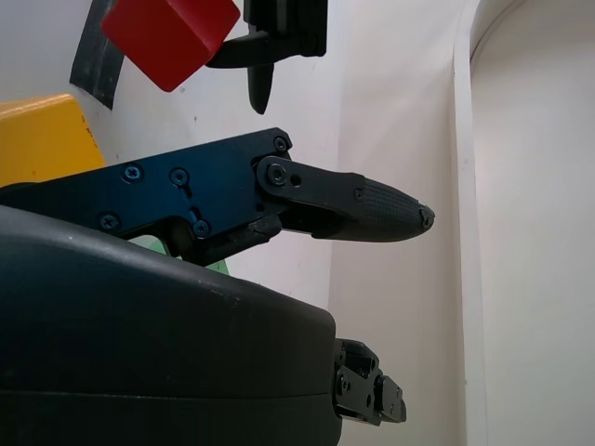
8.7 cm: is the red block at [168, 32] farther than that from the camera? True or false?
True
How far back from the lens is the spot at [517, 235] (cm)?
73.5 cm
I'm trying to figure out if the spot at [91, 35] or the spot at [198, 118] is closer to the camera. Which?
The spot at [91, 35]
Is the camera more than 2.9 cm away from the spot at [66, 209]? True or false?
True
Which of the spot at [416, 138] and the spot at [543, 302] is the camera farther from?
The spot at [416, 138]
I'm wondering how far the spot at [517, 235] is from the red block at [168, 32]. In cm, please.
75.2 cm
What distance separates the spot at [506, 321] from the camera (cm)?
70.7 cm
